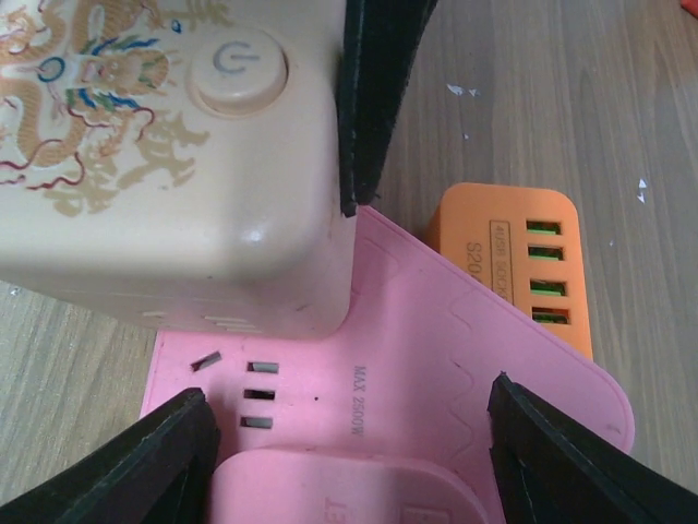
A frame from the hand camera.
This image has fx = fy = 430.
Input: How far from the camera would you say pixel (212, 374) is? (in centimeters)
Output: 9.7 centimeters
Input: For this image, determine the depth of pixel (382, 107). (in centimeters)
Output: 6.2 centimeters
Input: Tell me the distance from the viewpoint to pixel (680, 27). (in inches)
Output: 12.1 inches
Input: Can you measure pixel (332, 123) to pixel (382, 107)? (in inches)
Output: 0.3 inches
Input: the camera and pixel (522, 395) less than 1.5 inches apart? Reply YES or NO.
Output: NO
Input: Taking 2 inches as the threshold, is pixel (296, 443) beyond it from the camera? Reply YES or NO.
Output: YES
